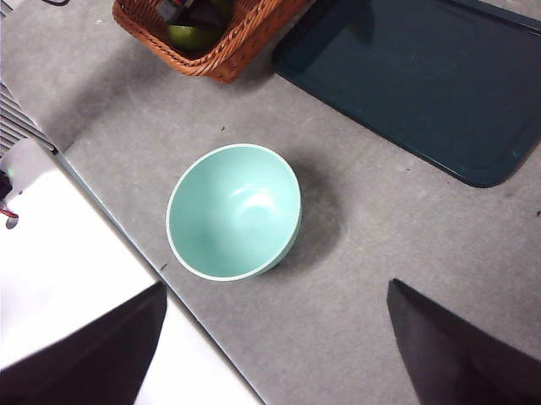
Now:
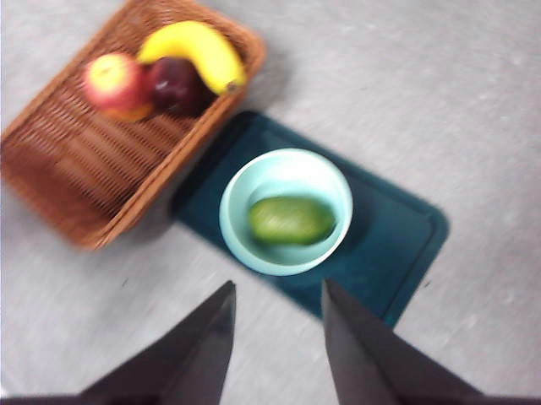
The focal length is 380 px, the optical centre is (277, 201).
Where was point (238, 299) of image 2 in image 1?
[336, 140]
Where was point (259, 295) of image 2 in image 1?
[358, 137]
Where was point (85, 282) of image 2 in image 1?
[186, 130]
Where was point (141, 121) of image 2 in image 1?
out of view
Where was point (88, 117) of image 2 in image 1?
out of view
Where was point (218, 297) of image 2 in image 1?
on the gripper
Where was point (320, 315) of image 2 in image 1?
[429, 152]
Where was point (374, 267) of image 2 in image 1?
[497, 102]
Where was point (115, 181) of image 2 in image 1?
[219, 41]
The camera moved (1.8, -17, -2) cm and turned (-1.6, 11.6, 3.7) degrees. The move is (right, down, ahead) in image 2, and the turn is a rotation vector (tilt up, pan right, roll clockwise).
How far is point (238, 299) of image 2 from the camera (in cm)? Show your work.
In image 1: (336, 140)
Lens distortion: small
With the camera's turn undone = (336, 140) rotated by (1.6, -11.6, -3.7) degrees = (254, 128)
Shift in y = 128 - 299 = -171 px
Pixels from centre = 128 - 201 = -73 px
Depth = (focal length * move down - pixels from centre * move ahead) / shift = (380 * (-17) - (-73) * (-2)) / (-171) = (-6460 - 146) / (-171) = -6606 / (-171) = 38.6 cm
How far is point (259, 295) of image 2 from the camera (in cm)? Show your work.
In image 1: (358, 137)
Lens distortion: small
With the camera's turn undone = (358, 137) rotated by (1.6, -11.6, -3.7) degrees = (276, 125)
Shift in y = 125 - 295 = -170 px
Pixels from centre = 125 - 201 = -76 px
Depth = (focal length * move down - pixels from centre * move ahead) / shift = (380 * (-17) - (-76) * (-2)) / (-170) = (-6460 - 152) / (-170) = -6612 / (-170) = 38.9 cm
